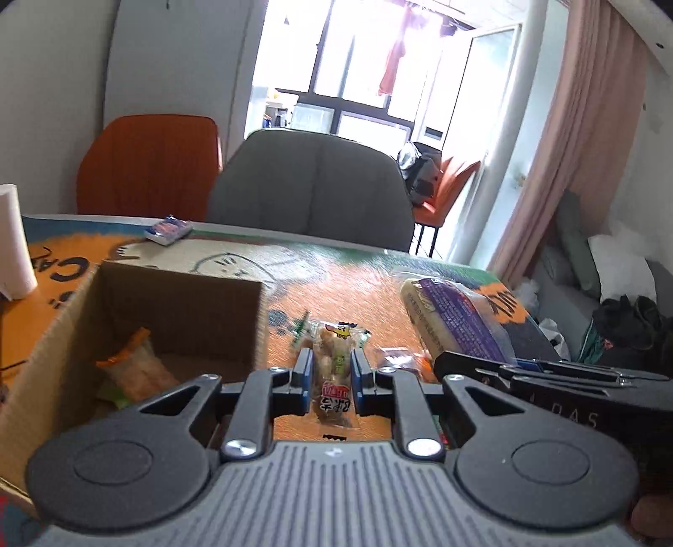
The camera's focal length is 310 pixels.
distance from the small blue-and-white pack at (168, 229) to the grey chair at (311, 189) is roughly 14.2 inches
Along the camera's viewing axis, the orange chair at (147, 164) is 28.2 inches out.
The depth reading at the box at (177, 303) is 9.3 inches.
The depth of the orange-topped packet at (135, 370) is 7.0 inches.
